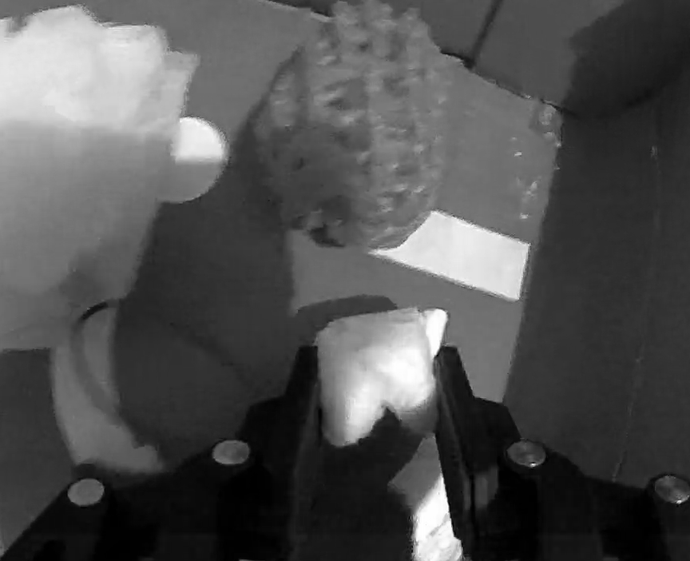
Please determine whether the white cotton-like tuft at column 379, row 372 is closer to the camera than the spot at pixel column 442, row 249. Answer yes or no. Yes
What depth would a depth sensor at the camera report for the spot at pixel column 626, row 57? 13.2cm
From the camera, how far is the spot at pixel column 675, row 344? 10.4cm
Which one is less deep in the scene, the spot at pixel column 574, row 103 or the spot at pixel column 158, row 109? The spot at pixel column 158, row 109
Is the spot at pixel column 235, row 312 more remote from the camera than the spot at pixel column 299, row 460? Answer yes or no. Yes
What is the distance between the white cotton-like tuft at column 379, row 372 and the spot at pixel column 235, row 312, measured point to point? 5.4cm
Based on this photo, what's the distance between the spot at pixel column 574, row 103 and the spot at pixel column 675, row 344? 10.2cm
